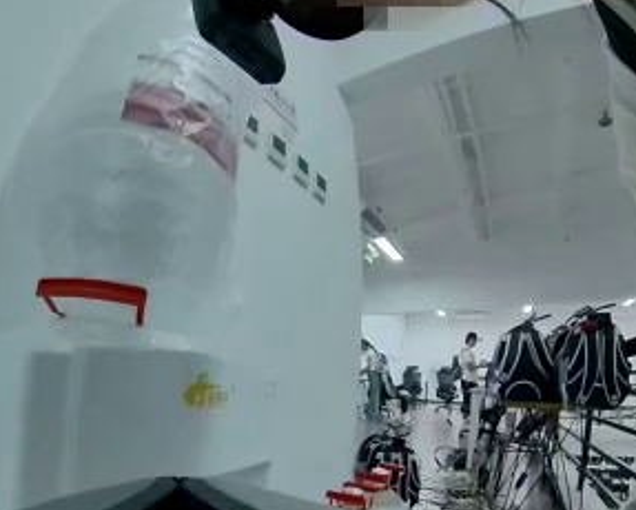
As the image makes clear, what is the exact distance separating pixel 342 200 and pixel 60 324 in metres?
1.30

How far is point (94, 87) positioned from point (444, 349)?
742.5cm

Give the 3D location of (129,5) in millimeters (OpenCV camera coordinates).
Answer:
(-224, -363, 370)

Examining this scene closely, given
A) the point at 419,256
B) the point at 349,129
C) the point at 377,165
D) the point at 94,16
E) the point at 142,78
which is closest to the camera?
the point at 142,78

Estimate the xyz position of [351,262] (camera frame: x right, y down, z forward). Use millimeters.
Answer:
(140, 31, 1467)

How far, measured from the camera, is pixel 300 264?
105.7cm

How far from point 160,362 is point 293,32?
1568 millimetres

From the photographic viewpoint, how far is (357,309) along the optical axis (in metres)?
1.48

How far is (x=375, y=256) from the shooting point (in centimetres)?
650.6

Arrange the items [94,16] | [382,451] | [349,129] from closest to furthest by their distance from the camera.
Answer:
[94,16]
[349,129]
[382,451]

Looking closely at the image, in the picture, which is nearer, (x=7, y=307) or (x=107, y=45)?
(x=7, y=307)

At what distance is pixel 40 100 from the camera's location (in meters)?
0.39

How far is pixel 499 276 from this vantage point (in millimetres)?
6681

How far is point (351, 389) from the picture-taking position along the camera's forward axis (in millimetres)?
1346

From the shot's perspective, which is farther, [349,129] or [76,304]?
[349,129]

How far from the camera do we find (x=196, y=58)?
1.228ft

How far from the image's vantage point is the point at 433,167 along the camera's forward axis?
4.62 metres

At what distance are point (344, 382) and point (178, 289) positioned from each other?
1098mm

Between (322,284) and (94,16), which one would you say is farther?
(322,284)

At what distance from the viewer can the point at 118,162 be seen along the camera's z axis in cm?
28.6

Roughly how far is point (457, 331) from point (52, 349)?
749.9cm

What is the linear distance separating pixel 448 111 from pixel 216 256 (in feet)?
13.28

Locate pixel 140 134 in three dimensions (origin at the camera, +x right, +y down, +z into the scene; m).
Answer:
(-0.168, -0.129, 0.300)
